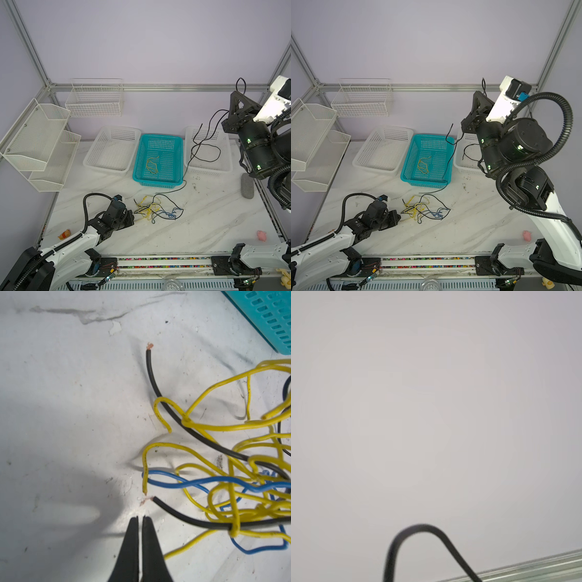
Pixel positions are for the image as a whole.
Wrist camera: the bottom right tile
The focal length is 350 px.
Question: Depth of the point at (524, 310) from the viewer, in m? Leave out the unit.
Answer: 0.553

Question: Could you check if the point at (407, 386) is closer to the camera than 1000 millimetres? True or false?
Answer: True

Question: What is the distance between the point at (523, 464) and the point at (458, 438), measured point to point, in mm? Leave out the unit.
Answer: 110

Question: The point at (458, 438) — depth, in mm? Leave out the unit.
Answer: 589

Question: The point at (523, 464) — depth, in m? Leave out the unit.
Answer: 0.587

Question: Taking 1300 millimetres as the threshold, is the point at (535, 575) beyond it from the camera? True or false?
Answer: False

